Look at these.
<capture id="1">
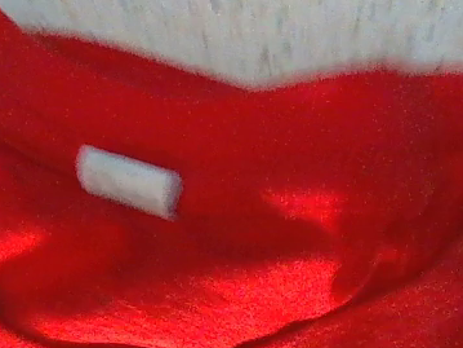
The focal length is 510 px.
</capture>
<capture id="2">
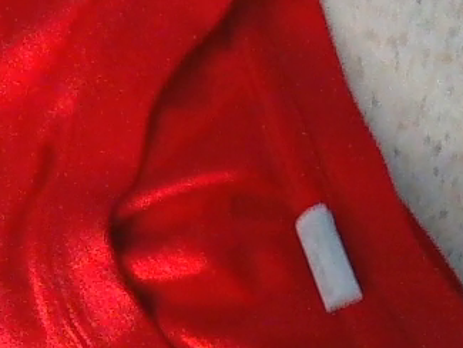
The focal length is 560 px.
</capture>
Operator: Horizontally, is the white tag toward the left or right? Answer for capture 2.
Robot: right
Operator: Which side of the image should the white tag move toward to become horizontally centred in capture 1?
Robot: right
